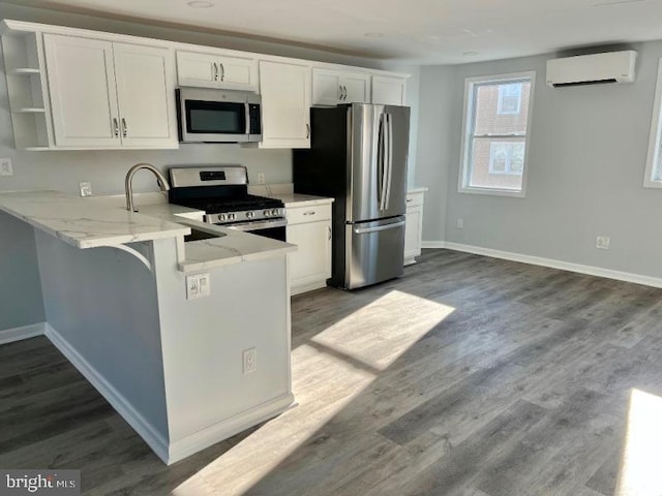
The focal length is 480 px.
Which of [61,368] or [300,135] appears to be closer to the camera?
[61,368]

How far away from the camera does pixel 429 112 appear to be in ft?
20.3

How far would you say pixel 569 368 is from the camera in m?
3.08

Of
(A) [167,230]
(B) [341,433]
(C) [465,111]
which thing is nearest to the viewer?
(A) [167,230]

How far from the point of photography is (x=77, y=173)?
359 cm

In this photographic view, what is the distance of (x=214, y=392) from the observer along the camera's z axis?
2285 mm

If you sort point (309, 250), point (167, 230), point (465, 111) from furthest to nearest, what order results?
1. point (465, 111)
2. point (309, 250)
3. point (167, 230)

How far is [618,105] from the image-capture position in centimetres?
484

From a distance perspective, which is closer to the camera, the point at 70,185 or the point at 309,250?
the point at 70,185

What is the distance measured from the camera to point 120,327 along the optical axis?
2436 mm

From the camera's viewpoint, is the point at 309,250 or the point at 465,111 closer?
the point at 309,250

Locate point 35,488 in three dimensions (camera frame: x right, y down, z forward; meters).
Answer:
(-1.23, 1.00, 2.00)

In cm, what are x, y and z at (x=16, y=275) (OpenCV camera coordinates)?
(-231, 20, 351)

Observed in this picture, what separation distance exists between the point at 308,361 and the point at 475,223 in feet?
12.4

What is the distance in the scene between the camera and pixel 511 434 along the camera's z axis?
2.37m

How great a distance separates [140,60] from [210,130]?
28.1 inches

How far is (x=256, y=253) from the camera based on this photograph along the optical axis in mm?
2213

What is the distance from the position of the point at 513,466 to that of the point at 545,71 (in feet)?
15.0

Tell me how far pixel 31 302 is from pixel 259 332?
7.32ft

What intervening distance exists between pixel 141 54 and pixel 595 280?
15.7 feet

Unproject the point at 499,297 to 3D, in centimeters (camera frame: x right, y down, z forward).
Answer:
(158, 46, 448)

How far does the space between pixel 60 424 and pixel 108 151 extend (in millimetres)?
2118

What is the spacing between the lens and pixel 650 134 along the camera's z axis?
4676mm
